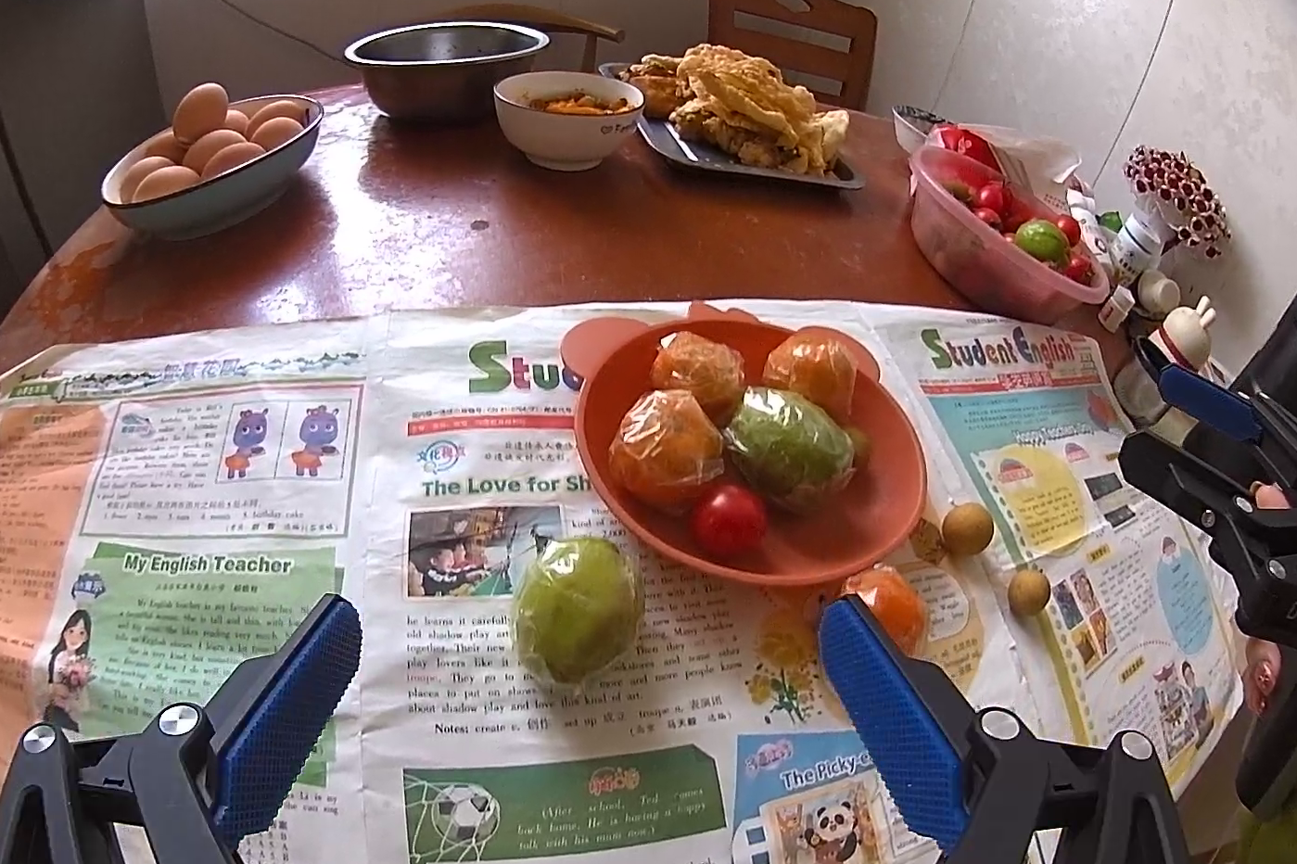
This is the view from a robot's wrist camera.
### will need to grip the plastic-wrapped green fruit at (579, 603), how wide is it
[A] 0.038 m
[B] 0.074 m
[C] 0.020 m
[A] 0.038 m

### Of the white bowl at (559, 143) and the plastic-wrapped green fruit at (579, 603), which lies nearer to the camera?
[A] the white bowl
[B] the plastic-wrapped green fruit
[B] the plastic-wrapped green fruit

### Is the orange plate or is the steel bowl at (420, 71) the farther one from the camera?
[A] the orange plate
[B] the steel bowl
[B] the steel bowl

